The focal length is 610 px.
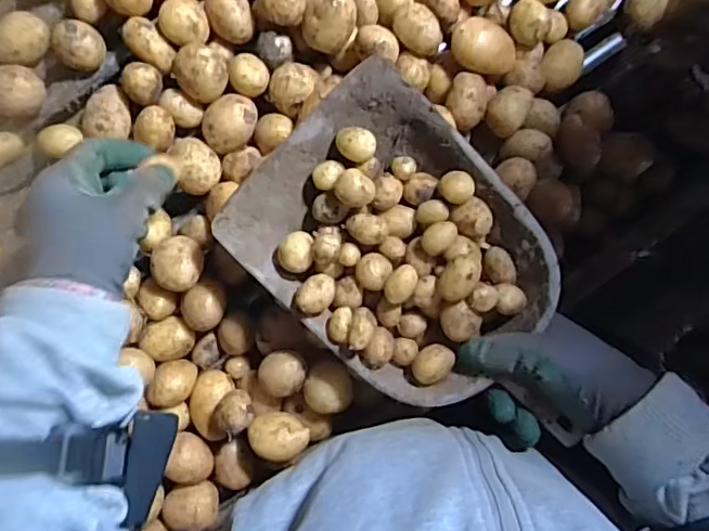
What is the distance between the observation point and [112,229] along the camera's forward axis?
1.331 feet

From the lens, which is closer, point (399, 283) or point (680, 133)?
point (399, 283)

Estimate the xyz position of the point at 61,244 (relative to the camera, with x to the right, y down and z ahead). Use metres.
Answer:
(-0.191, -0.014, 0.394)

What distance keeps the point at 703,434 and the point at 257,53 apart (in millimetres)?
453

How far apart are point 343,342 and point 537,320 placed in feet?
0.50

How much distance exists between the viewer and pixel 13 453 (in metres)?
0.34

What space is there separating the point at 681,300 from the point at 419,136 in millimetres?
321

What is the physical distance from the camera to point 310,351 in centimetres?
53.2

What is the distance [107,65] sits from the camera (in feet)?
1.79

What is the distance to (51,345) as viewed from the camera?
13.77 inches

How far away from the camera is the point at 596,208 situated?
23.68 inches

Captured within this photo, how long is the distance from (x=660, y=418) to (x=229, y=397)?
0.34 meters

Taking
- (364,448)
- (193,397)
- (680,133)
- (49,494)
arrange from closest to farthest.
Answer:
(49,494)
(364,448)
(193,397)
(680,133)

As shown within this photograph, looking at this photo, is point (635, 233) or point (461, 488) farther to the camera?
point (635, 233)

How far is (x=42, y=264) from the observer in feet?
1.27

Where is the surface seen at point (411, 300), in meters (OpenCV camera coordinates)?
(0.045, 0.028, 0.476)

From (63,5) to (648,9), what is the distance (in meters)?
0.54

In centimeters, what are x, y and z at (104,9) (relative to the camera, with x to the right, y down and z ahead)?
(-21.9, -22.5, 53.1)

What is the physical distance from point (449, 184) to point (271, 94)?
0.607ft

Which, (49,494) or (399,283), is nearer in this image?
(49,494)

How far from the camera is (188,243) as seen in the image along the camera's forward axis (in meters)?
0.52

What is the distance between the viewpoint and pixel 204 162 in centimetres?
52.3

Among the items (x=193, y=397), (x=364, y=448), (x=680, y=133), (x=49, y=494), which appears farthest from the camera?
(x=680, y=133)
